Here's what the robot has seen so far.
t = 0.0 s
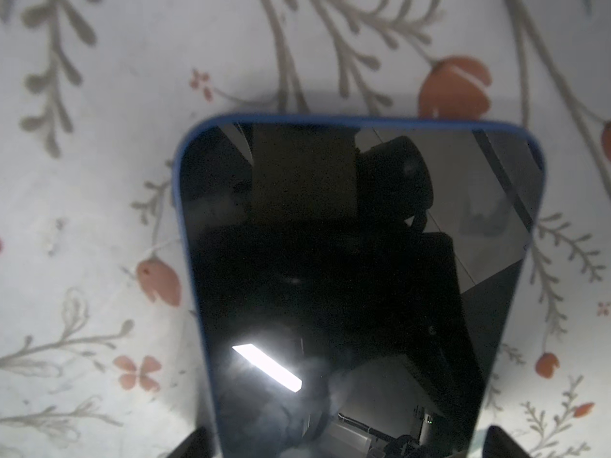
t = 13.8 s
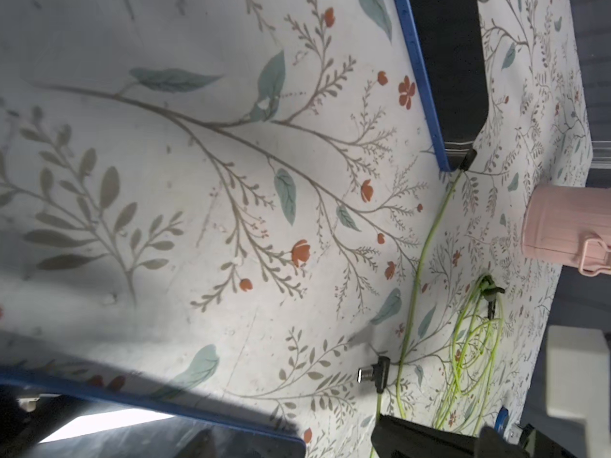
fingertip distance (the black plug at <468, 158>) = 219mm.
